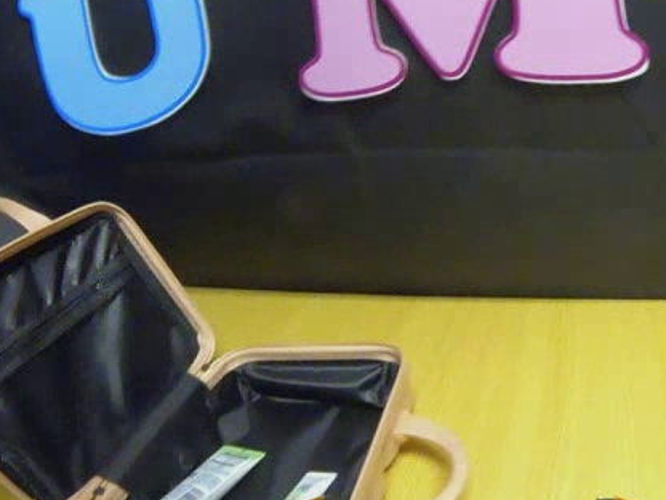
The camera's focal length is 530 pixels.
Question: Depth-wise, the spot at pixel (657, 398) or the spot at pixel (194, 234): which comes first?
Answer: Pretty sure it's the spot at pixel (657, 398).

Question: Depth-wise, the spot at pixel (580, 161) or the spot at pixel (349, 247): which comes first?
Answer: Pretty sure it's the spot at pixel (580, 161).

Question: Depth-wise, the spot at pixel (513, 50) or the spot at pixel (385, 145): which comes first?
Answer: Pretty sure it's the spot at pixel (513, 50).

Question: What is the depth value of the spot at pixel (641, 255)?
Answer: It's about 0.540 m away.

Question: How far is the spot at pixel (657, 398) from the spot at pixel (194, 234)?
Answer: The distance is about 0.661 m.

